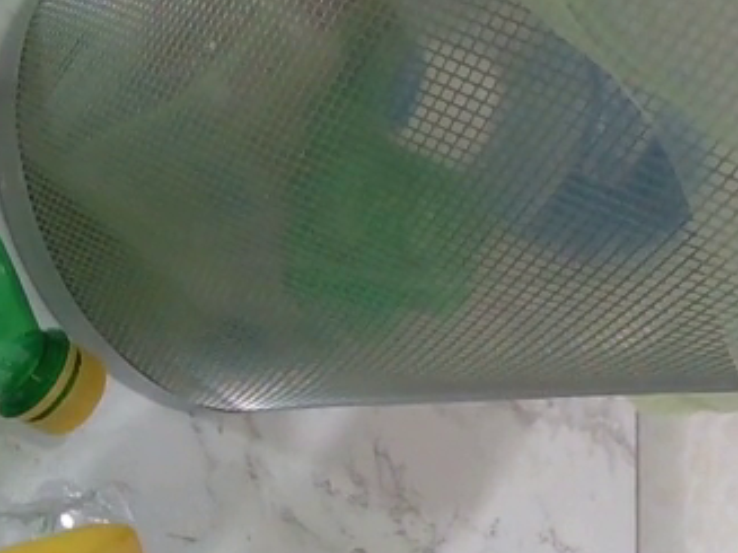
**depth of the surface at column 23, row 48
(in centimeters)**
32.9 centimeters

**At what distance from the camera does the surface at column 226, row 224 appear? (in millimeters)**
272 millimeters

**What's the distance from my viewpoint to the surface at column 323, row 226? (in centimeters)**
25.3 centimeters

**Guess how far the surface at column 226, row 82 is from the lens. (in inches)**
10.2 inches

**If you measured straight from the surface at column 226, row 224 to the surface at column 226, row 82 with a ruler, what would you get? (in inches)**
1.7 inches

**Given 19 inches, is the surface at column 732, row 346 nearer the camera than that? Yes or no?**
yes

